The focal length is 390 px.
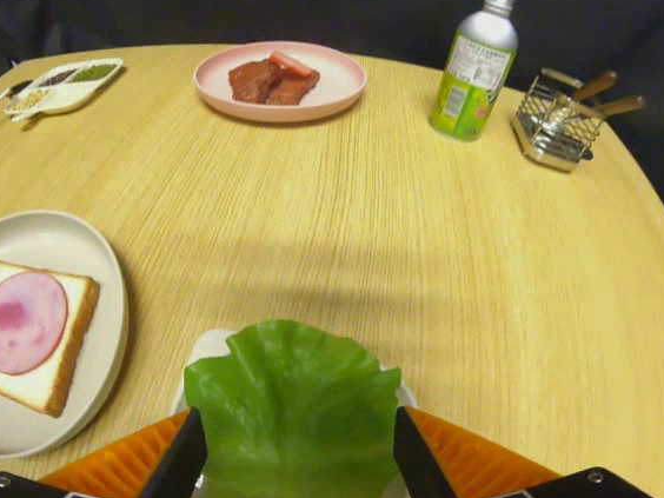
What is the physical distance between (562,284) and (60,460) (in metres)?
0.396

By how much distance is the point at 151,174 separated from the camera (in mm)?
319

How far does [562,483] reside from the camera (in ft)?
0.221

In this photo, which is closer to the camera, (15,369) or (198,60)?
(15,369)

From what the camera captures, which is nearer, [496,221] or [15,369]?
[15,369]

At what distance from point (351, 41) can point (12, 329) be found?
2.189 feet

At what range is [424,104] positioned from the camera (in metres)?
0.449

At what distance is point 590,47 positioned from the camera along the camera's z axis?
0.474 meters

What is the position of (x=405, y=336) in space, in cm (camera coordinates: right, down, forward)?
(4.8, 6.4, 24.1)

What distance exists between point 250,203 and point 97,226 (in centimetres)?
13.1

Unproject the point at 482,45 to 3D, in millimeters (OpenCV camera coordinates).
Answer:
(142, -217, 293)

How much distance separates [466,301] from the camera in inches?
10.34

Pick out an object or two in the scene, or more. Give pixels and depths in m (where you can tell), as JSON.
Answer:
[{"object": "green lettuce leaf", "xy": [293, 435]}, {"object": "plate", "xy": [11, 429], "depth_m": 0.152}]

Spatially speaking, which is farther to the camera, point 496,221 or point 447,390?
point 496,221

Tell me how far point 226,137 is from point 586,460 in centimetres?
44.6

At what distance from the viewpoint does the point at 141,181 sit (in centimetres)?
31.3

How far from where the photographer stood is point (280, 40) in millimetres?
610

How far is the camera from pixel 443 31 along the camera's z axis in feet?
1.739
